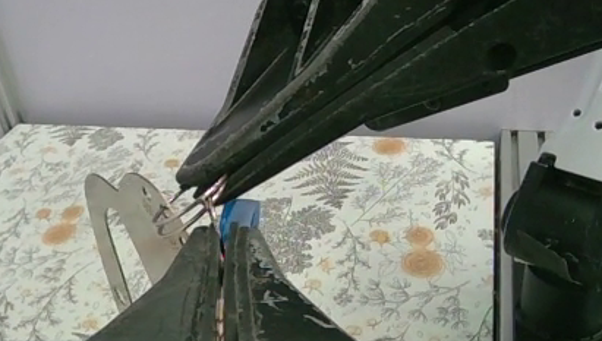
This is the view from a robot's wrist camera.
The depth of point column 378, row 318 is 56 centimeters.
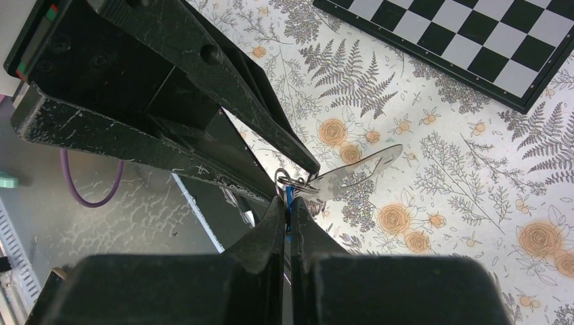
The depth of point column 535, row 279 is 35 centimeters.
